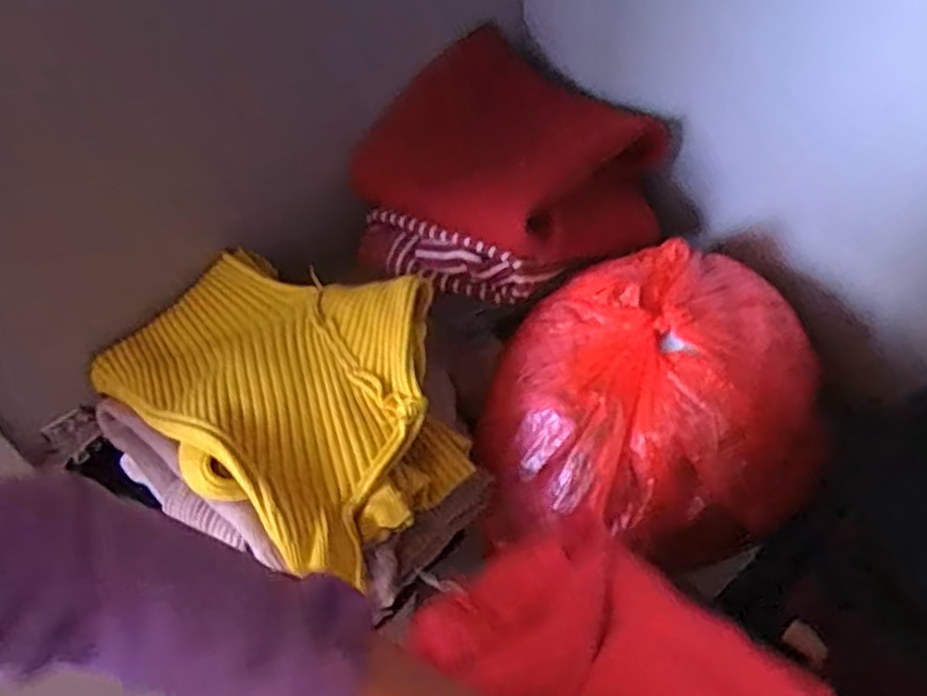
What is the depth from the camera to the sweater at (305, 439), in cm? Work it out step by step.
Edge pixels: (200, 276), (432, 508)
Actual span across the view: about 24.3 cm
Apparent span = sqrt((432 - 200)^2 + (508 - 276)^2) = 328 px
Focal length: about 760 px
Distance from the camera = focal length * actual span / apparent span = 760 * 24.3 / 328 = 56.3 cm
